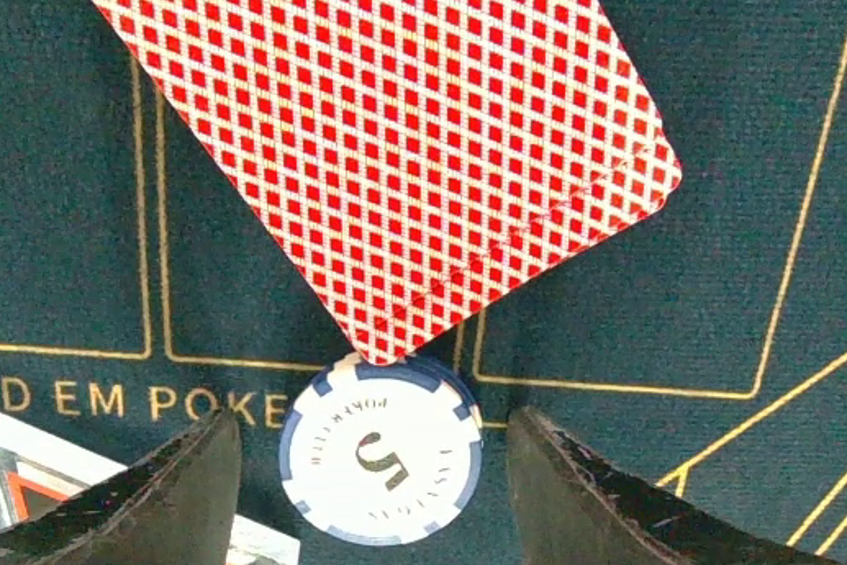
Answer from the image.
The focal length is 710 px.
Prompt: left or right of the jaws: the red triangular token
Options: right | left
Response: left

Prompt: Is the gripper's aim off the red-backed card deck by no more than 40 mm?
Options: Yes | No
Response: No

Prompt: How far in the gripper's pointing direction does the red-backed card deck lie beyond the fingertips?
Response: 19 mm

Prompt: the depth at the red triangular token?
Options: 279 mm | 143 mm
Response: 143 mm

